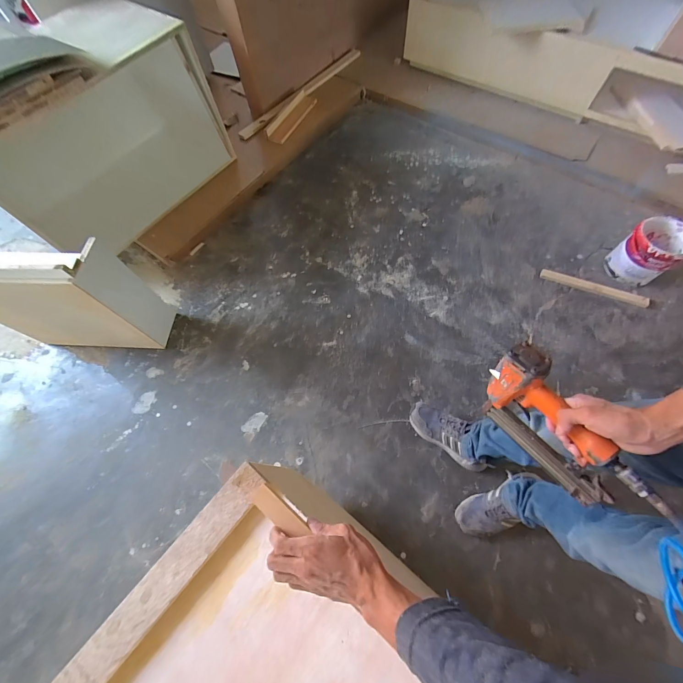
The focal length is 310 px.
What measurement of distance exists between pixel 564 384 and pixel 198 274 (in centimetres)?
151.0

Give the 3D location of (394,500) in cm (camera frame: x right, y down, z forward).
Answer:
(16.7, 49.6, 98.0)

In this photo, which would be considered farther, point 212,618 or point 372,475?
point 372,475

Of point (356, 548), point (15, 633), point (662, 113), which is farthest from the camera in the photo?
point (662, 113)

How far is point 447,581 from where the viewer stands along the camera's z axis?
0.88m

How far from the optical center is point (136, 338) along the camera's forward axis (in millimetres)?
1151

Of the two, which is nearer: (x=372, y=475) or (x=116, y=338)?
(x=372, y=475)

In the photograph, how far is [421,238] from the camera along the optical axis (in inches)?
53.58

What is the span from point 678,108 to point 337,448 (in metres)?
1.85

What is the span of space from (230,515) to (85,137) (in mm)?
1386

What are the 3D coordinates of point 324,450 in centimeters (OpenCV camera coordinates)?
(-5.6, 35.8, 103.2)

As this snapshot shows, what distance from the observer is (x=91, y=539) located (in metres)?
0.96

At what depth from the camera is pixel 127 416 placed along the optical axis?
3.687ft

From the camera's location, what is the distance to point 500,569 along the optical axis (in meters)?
0.89

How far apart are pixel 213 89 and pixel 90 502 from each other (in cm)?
212.1

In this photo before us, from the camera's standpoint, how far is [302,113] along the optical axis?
1666mm

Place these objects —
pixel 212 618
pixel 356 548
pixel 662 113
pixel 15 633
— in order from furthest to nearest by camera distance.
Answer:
pixel 662 113
pixel 15 633
pixel 212 618
pixel 356 548

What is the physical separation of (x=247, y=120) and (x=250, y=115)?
29 mm

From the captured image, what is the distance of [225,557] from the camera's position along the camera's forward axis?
0.49 m

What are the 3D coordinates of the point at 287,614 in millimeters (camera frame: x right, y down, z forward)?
(-81, 407, 468)

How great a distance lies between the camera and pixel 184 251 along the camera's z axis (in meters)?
1.42

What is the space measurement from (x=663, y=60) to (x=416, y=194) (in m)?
0.93

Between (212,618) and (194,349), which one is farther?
(194,349)
